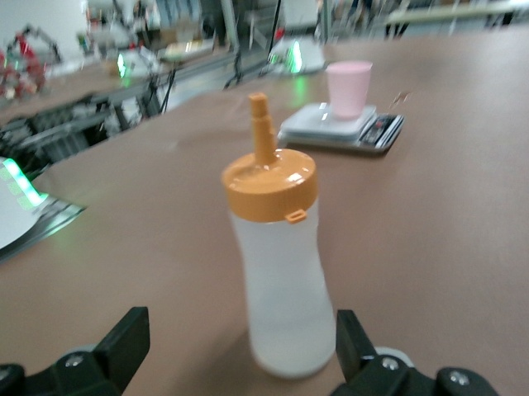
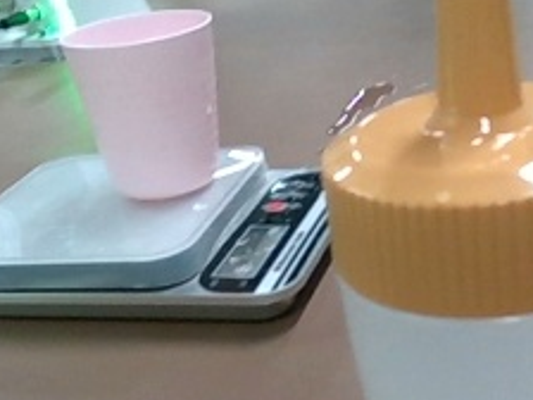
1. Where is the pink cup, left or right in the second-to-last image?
right
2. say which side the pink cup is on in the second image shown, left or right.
left
